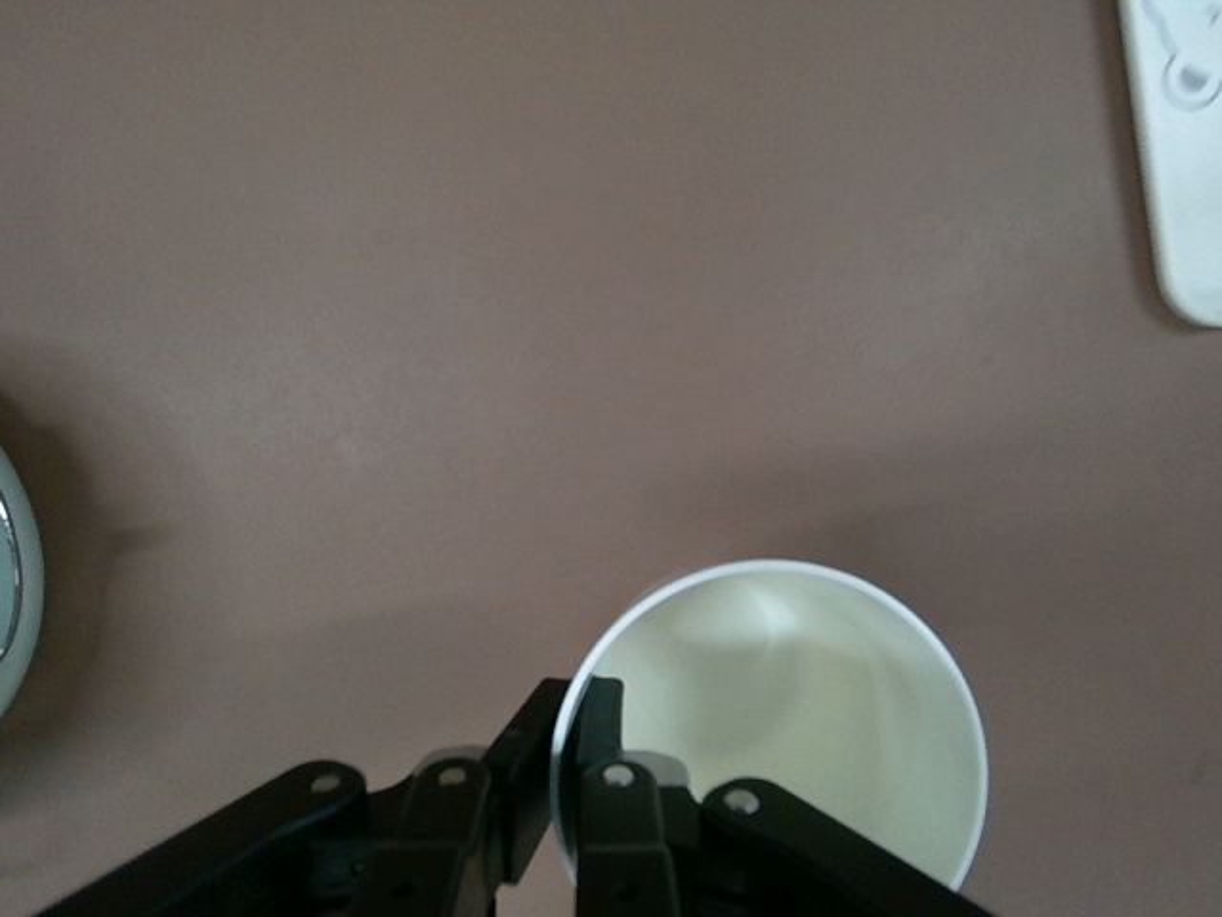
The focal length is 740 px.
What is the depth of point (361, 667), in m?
0.390
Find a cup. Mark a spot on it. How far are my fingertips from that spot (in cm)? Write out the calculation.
Where the fingertips would meet: at (570, 746), depth ≈ 16.4 cm
Cup: at (787, 673), depth ≈ 20.4 cm
Forward = object depth - fingertip depth = 20.4 - 16.4 = 4.0 cm
Right of the fingertips ≈ 5.7 cm
Down from the fingertips ≈ -0.5 cm
Distance = √(forward² + right² + down²) = √(4.0² + 5.7² + (-0.5)²) = 7.0 cm
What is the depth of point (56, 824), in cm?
38.9
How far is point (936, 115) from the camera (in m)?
0.387
